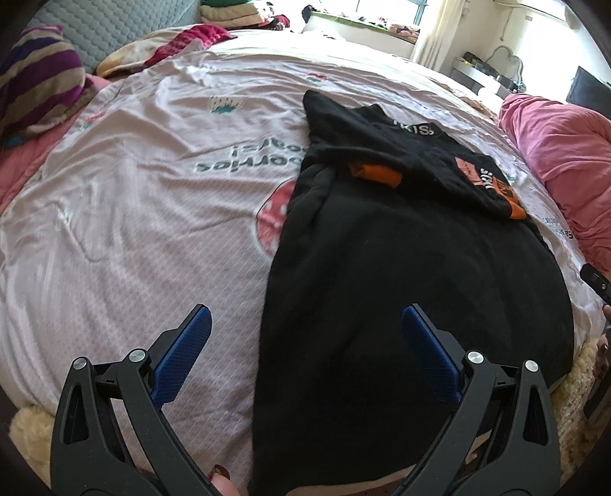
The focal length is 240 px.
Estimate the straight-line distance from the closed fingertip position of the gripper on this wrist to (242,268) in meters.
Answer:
0.05

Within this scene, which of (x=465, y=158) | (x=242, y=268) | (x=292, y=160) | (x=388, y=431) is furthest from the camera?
(x=465, y=158)

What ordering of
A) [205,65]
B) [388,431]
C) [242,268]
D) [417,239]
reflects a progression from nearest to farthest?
[388,431] < [242,268] < [417,239] < [205,65]

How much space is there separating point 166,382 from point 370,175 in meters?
0.23

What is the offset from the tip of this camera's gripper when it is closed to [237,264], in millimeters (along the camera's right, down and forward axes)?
(-45, -20, 22)

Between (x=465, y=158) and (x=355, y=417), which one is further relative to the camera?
(x=465, y=158)

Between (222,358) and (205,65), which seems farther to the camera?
(205,65)

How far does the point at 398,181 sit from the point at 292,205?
12.9cm

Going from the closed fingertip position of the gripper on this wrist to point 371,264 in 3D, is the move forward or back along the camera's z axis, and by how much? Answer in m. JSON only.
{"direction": "forward", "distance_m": 0.023}

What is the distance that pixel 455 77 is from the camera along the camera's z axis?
2.03 m

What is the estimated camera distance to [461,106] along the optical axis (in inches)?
26.42

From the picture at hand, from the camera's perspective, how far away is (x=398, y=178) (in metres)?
0.23

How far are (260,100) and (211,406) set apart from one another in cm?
37.9

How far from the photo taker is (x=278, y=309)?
117 millimetres

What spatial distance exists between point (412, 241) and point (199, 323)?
0.532ft

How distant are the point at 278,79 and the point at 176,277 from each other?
453 millimetres

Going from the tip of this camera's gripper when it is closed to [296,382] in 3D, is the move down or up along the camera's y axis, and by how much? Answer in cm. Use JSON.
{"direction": "down", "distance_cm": 3.3}

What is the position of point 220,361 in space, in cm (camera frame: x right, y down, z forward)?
(-4.7, 6.7, 11.4)

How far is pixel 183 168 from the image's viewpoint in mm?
211

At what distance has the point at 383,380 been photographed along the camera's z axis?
4.43 inches

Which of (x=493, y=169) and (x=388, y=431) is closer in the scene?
(x=388, y=431)

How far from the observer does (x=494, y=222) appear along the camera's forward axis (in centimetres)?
23.2

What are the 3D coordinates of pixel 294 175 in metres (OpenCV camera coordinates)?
(-0.010, -0.063, 0.212)

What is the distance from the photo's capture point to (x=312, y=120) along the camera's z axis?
263 mm

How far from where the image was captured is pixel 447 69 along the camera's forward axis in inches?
77.95

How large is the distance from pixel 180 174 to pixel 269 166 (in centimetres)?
8.9

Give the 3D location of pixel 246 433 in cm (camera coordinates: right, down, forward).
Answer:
(-3.1, 10.2, 9.3)
